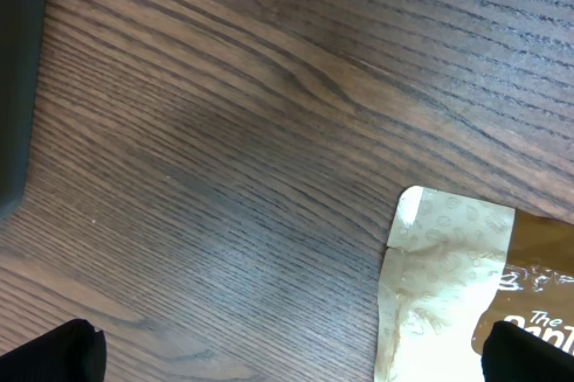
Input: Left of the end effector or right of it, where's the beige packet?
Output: Right
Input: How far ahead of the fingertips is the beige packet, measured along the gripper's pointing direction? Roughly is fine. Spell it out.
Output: Fifty-one millimetres
